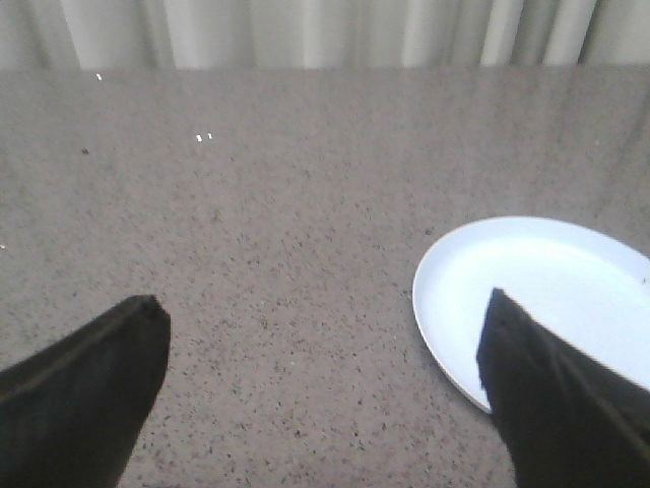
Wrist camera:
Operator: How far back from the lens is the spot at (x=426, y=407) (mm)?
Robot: 299 millimetres
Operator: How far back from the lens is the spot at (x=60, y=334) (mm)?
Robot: 341 millimetres
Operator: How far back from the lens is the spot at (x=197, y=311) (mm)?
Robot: 355 millimetres
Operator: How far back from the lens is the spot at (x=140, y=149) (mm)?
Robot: 515 millimetres
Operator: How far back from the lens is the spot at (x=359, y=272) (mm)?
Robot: 382 millimetres
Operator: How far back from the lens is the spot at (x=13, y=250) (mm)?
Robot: 404 millimetres
